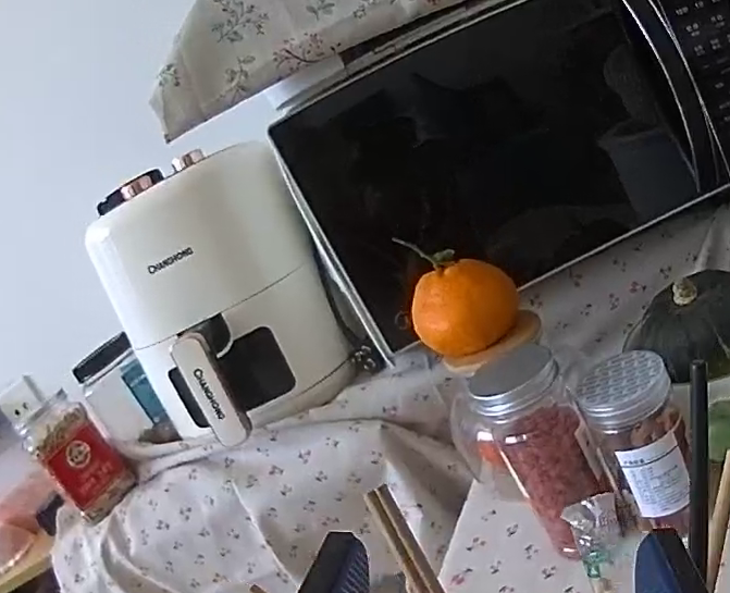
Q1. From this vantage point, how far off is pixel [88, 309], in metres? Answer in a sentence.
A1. The camera is 0.966 m from pixel [88, 309].

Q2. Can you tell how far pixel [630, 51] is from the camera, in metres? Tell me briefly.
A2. Looks like 0.543 m.

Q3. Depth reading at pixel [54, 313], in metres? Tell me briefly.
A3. Depth: 0.969 m.

